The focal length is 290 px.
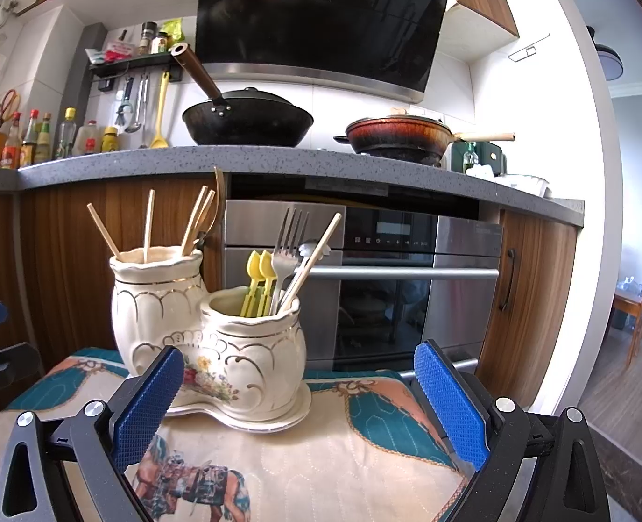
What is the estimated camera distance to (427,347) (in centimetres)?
10.2

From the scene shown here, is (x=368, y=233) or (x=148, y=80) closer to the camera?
(x=368, y=233)

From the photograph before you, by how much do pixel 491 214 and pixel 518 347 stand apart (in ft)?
1.308

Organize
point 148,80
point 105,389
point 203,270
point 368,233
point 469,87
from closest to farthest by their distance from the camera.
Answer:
point 105,389, point 203,270, point 368,233, point 148,80, point 469,87

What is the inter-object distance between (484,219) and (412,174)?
30.0 cm

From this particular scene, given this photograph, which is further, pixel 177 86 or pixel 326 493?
pixel 177 86

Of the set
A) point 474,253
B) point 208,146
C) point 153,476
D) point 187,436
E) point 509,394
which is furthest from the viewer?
point 509,394

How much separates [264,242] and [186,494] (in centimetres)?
38.2

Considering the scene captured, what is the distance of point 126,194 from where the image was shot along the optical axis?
0.396 metres

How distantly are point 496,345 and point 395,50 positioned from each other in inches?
41.21

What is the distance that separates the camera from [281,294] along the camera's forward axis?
0.818ft

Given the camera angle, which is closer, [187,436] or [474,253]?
[187,436]

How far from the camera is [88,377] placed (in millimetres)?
230

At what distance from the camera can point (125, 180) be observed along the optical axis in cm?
39.0

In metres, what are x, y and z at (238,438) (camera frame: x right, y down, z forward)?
(-0.069, 0.154, 0.209)

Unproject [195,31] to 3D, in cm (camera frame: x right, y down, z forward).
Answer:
(-41.7, -81.1, 69.4)

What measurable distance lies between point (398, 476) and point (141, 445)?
19.8cm

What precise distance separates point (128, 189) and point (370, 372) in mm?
469

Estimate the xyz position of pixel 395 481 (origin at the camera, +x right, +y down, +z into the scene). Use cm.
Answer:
(6.1, 16.9, 16.9)

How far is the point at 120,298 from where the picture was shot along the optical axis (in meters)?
0.185

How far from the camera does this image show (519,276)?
24.11 inches

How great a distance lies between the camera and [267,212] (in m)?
0.457

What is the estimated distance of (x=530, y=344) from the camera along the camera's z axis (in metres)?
0.682
